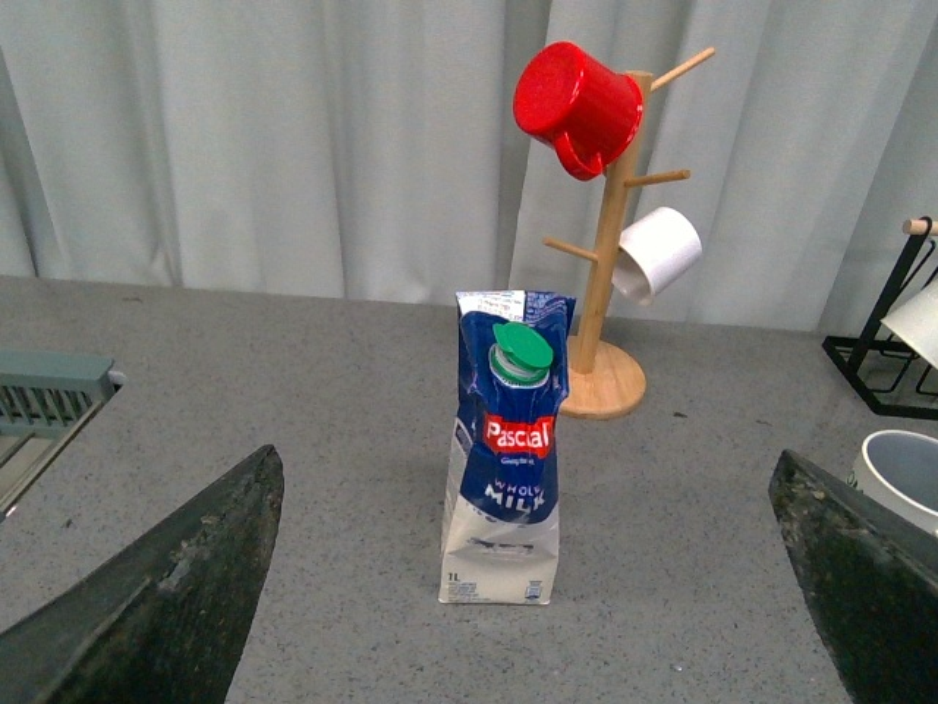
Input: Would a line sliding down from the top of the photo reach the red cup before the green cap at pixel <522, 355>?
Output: Yes
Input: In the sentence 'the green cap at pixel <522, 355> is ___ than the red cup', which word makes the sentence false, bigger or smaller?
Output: Bigger
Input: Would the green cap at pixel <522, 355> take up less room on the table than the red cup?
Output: Yes
